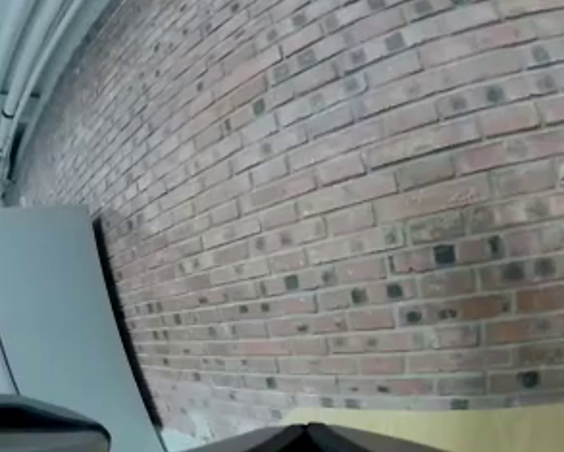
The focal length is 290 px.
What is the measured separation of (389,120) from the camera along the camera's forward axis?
601 millimetres

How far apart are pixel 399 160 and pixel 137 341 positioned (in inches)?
52.42

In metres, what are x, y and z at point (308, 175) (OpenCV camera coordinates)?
(0.065, -0.123, 0.714)

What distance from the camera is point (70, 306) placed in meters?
1.069

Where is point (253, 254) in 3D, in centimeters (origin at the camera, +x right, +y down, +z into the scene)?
(-8.2, 8.0, 81.9)

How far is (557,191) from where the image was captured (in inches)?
16.63

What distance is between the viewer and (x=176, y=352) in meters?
1.072

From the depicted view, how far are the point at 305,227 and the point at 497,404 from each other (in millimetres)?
627

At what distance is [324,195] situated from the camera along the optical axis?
693 millimetres

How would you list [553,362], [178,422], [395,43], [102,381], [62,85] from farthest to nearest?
[62,85] > [178,422] > [102,381] > [395,43] > [553,362]

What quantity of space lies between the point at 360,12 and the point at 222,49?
1.415 ft

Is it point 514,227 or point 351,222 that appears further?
point 351,222

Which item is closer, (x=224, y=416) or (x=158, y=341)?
(x=224, y=416)

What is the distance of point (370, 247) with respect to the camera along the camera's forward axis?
63.5 cm

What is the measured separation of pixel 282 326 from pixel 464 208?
552 mm

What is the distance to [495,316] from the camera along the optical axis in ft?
1.591

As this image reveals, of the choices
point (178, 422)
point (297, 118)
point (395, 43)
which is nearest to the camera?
point (395, 43)

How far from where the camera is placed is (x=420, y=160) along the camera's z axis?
0.569 m

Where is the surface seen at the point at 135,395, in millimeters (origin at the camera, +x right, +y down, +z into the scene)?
(-721, 779, 1167)

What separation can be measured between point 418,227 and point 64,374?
1372mm

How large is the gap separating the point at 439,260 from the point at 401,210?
0.134 m

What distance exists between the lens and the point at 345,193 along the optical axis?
664 millimetres

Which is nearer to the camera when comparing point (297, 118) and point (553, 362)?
point (553, 362)
